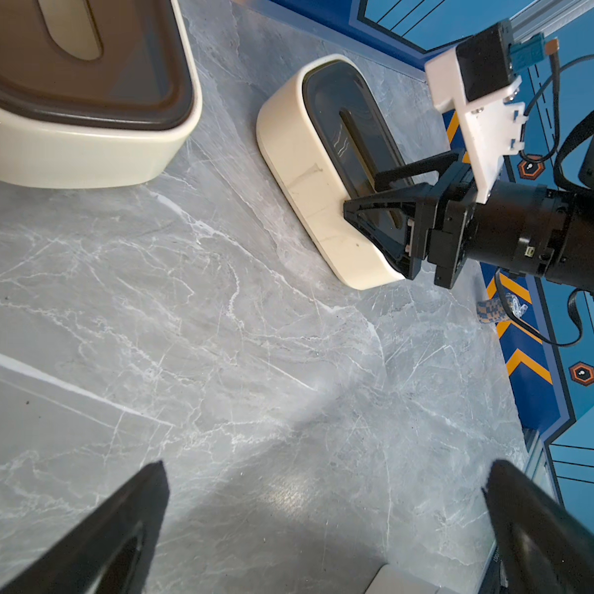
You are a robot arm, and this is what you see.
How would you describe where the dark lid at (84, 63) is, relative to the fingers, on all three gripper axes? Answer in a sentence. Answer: Measured from the fingertips in the gripper frame, the dark lid at (84, 63) lies 11.9cm to the left, 10.7cm up and 12.9cm forward.
